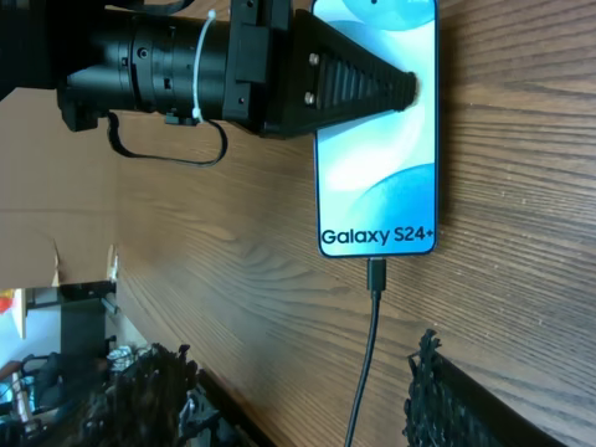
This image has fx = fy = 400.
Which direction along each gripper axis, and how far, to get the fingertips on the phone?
right: 1.7 inches, up: 0.3 inches, forward: 6.5 inches
